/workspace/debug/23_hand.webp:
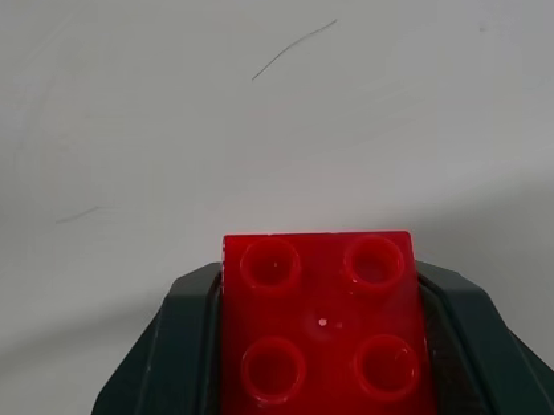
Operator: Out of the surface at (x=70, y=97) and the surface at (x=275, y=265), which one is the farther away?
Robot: the surface at (x=70, y=97)
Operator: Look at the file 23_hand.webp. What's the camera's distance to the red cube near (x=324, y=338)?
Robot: 7.5 cm
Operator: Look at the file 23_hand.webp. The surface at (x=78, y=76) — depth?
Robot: 15.7 cm
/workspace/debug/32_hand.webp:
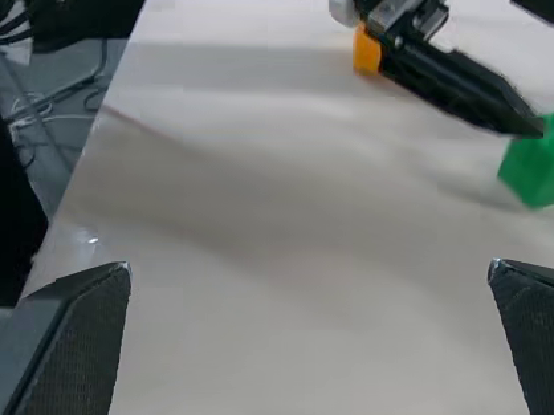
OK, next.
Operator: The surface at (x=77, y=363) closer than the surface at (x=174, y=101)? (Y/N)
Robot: Y
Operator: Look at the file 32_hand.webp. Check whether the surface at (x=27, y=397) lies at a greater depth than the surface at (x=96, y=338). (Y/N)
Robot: N
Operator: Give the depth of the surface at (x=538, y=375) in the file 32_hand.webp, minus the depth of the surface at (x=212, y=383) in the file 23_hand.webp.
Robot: 2.1 cm
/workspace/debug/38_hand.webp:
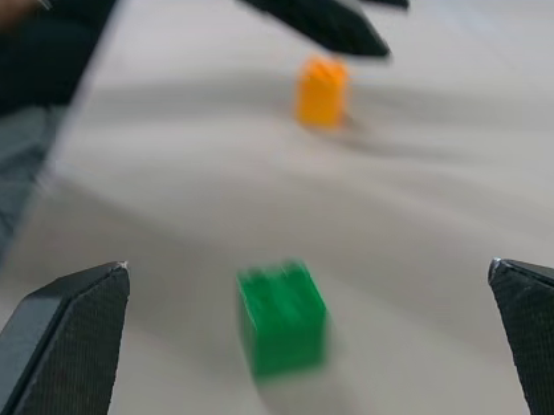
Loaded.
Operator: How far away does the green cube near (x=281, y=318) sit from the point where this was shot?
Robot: 20.7 cm
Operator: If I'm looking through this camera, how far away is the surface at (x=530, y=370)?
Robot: 8.8 cm
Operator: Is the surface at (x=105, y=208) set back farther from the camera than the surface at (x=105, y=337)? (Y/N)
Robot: Y
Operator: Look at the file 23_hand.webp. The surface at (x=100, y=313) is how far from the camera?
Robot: 11.7 cm
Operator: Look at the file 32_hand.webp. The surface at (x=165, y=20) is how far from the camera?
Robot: 42.8 cm
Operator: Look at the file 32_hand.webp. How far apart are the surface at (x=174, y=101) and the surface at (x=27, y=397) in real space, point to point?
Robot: 30.7 cm
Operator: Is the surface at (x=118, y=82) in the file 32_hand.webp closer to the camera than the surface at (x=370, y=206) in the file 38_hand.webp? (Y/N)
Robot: N
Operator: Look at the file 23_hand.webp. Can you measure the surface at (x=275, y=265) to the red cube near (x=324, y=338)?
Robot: 1.4 cm
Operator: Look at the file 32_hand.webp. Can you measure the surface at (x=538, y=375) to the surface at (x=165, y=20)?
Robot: 41.0 cm
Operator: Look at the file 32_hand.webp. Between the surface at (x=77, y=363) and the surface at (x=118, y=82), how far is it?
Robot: 32.4 cm
